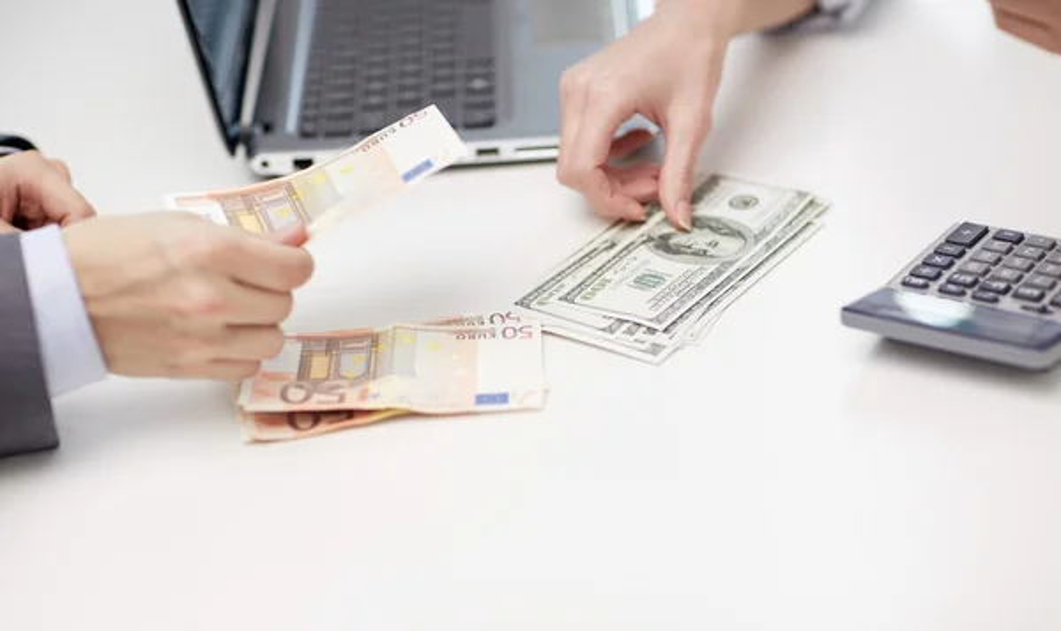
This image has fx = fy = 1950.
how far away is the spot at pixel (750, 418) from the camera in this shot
Somewhere near 81.2 cm.
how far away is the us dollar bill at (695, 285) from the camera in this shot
Somewhere near 90.7 cm.
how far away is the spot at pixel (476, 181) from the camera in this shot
Somewhere near 103.4 cm.
